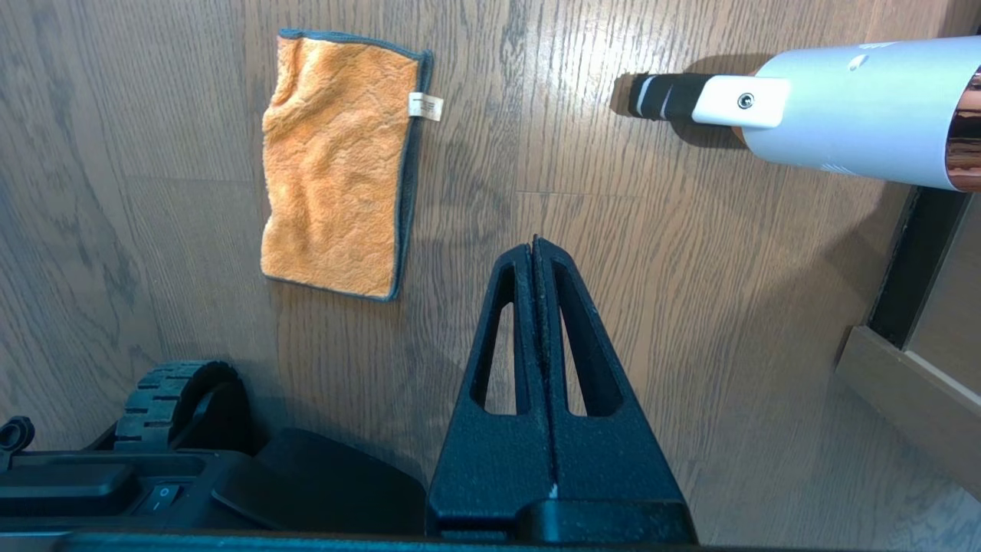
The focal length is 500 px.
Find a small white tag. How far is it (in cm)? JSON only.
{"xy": [424, 104], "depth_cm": 43.3}
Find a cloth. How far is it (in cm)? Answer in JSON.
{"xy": [339, 127], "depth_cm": 44.2}
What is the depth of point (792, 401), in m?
0.551
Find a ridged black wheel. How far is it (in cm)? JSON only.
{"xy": [175, 384], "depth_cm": 46.1}
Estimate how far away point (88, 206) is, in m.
0.487
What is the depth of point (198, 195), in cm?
48.0
